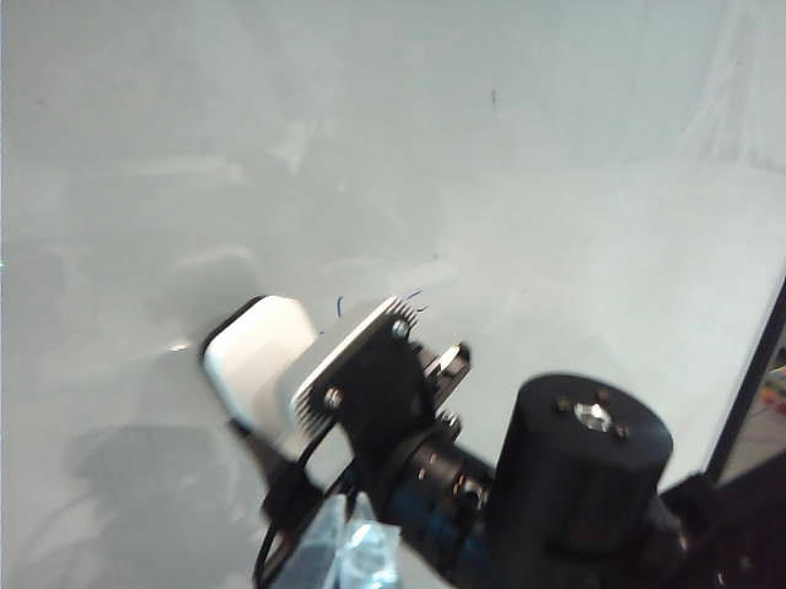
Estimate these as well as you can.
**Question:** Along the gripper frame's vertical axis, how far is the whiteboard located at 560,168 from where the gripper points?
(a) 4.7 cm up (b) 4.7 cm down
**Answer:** b

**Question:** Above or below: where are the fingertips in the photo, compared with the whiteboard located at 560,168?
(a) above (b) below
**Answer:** b

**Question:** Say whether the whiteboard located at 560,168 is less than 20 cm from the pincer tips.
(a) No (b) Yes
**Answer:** a

